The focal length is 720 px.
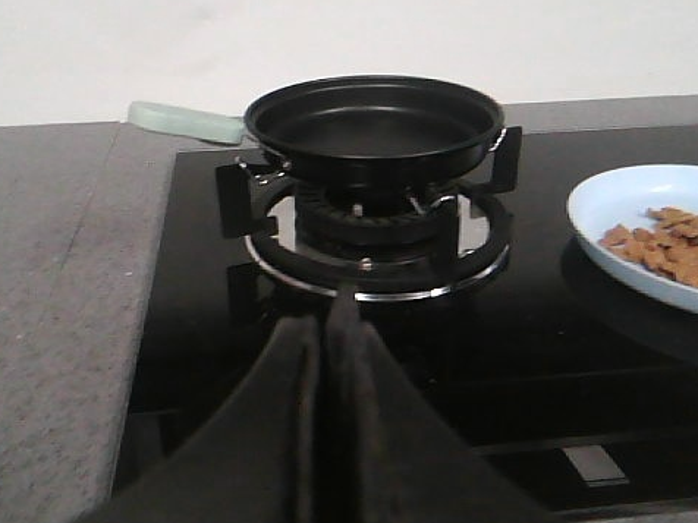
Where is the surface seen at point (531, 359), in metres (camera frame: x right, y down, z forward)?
(0.094, 0.050, 0.378)

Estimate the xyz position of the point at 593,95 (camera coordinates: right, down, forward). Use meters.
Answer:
(0.261, -0.177, 0.767)

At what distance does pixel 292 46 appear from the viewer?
0.692 meters

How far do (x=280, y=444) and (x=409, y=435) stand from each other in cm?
1.5

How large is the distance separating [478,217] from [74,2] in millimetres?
424

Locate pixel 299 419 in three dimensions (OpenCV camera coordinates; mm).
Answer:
(-6, 19, 89)

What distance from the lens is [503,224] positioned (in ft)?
1.578

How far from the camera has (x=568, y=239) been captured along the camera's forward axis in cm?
48.8

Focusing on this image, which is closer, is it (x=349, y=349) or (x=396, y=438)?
(x=396, y=438)

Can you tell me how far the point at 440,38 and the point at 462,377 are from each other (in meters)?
0.445

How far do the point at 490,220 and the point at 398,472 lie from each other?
0.430 meters

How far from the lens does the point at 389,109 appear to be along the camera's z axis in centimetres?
52.4

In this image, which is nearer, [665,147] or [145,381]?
[145,381]

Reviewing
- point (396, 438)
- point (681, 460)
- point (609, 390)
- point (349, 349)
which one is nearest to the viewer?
point (396, 438)

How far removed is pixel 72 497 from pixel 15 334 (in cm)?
13.2

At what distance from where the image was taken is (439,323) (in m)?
0.405

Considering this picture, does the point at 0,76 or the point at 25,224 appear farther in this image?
the point at 0,76

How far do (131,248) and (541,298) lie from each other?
0.268 meters

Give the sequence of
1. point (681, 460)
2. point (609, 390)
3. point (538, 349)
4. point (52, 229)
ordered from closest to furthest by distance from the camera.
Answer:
1. point (681, 460)
2. point (609, 390)
3. point (538, 349)
4. point (52, 229)

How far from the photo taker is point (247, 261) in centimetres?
46.4

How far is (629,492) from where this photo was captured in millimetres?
305

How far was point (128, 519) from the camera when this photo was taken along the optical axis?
2.43 inches

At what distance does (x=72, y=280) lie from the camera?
1.479 feet
